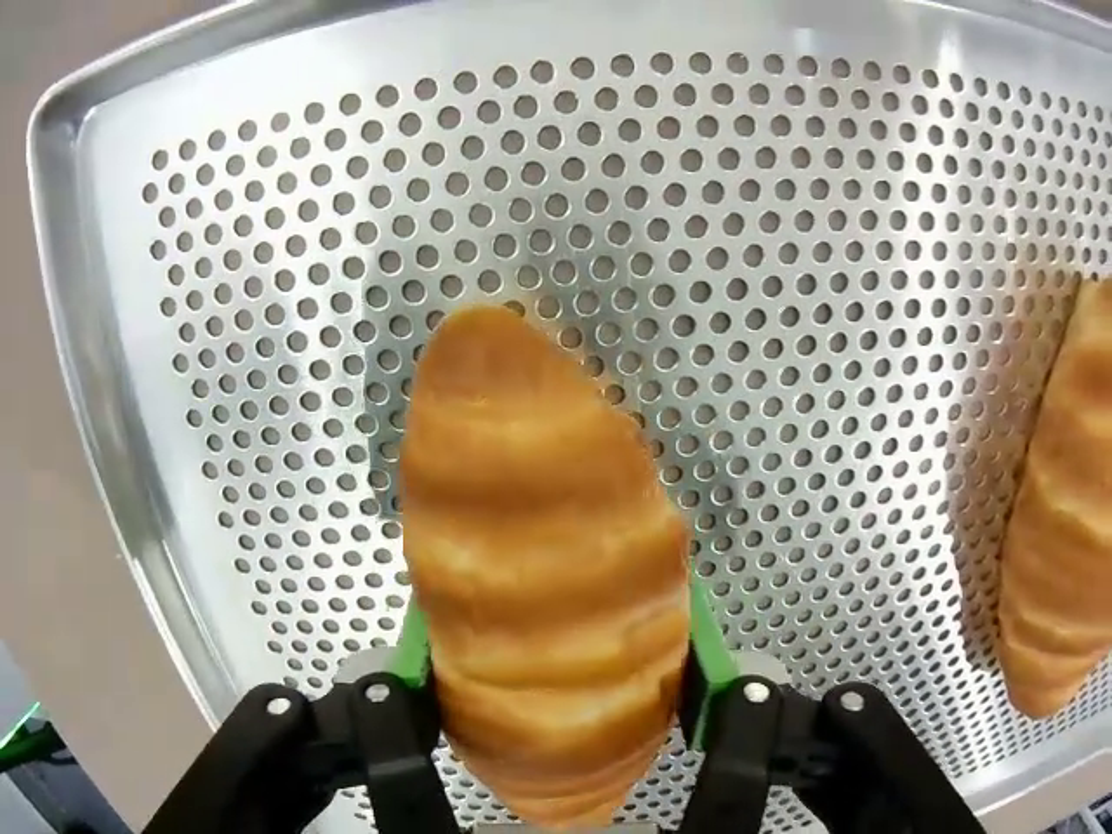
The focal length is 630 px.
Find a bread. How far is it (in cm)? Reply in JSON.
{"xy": [546, 537], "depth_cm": 10.1}
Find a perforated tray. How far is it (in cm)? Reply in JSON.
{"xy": [808, 225], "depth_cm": 12.7}
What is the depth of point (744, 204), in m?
0.124
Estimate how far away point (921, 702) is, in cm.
18.1
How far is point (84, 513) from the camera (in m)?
0.149
